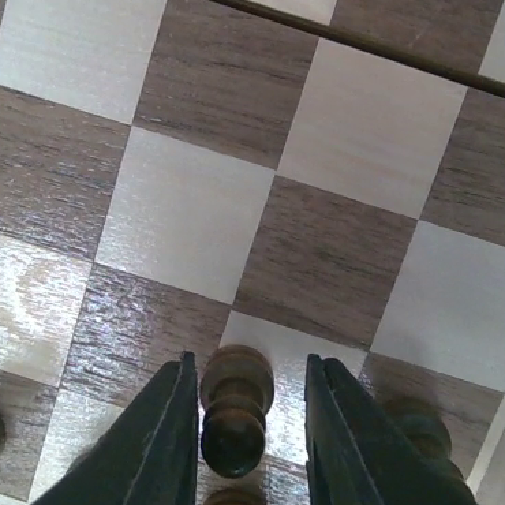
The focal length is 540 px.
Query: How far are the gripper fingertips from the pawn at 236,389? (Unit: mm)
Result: 6 mm
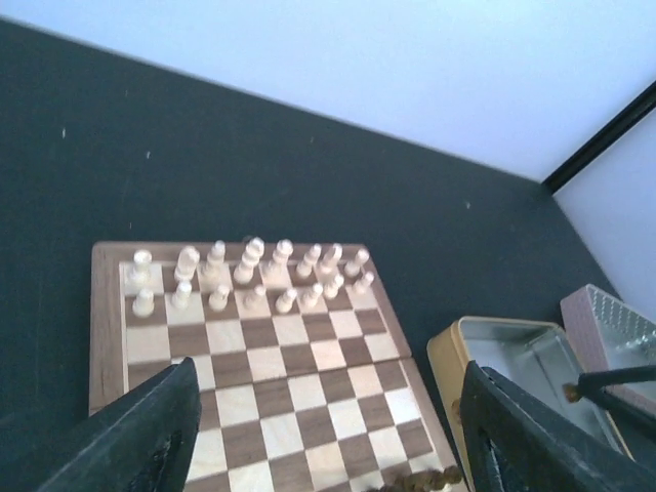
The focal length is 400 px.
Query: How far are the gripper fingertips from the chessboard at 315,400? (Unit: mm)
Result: 266 mm
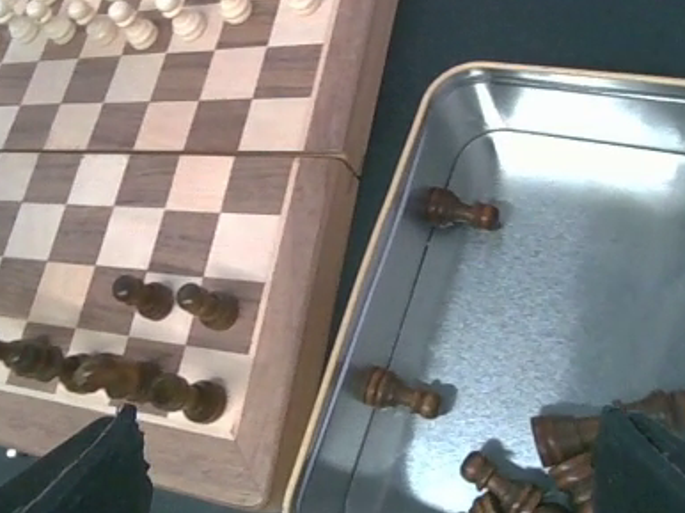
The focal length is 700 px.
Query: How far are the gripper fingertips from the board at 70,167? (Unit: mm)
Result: 303 mm
